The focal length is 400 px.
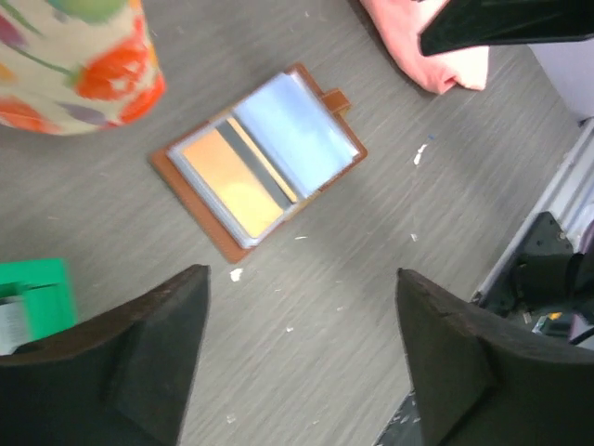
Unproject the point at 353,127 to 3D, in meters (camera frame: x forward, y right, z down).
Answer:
(0.385, 0.054, -0.091)

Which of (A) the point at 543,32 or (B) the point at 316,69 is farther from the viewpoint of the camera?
(B) the point at 316,69

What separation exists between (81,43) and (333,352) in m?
0.282

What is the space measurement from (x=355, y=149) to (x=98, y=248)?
0.214 meters

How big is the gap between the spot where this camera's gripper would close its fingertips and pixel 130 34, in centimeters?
11.4

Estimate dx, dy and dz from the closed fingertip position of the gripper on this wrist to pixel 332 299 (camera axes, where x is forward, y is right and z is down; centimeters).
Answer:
(19.7, 2.9, 4.8)

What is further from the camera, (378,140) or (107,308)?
(378,140)

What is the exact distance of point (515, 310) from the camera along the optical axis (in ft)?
1.403

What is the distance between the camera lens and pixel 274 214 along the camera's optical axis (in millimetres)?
320

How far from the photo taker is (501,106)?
0.488 m

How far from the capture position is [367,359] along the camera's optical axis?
0.351 meters

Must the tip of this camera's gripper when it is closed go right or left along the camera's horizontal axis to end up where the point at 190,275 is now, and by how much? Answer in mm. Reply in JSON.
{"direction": "left", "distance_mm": 36}

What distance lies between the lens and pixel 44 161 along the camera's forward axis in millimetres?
272

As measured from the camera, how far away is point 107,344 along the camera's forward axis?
7.7cm

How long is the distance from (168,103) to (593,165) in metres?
0.572

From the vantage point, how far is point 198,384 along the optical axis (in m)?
0.290

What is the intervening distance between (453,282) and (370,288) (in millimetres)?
103

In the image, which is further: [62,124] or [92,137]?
[92,137]

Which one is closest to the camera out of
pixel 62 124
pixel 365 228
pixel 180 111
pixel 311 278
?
pixel 62 124

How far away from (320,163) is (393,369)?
196 mm

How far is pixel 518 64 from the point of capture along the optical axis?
51.7 cm

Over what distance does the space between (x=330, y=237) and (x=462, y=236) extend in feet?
0.534

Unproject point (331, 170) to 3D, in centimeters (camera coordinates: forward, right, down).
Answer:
(34.0, 3.0, -4.4)

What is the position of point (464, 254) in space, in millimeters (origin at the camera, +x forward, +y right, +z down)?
(422, 179, 33)

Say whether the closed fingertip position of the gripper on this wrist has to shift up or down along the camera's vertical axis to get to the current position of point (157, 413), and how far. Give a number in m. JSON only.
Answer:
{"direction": "down", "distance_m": 0.028}

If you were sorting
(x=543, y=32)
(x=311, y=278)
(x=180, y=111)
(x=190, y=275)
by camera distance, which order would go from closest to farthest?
(x=190, y=275) → (x=543, y=32) → (x=180, y=111) → (x=311, y=278)

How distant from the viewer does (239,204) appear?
30.8 centimetres
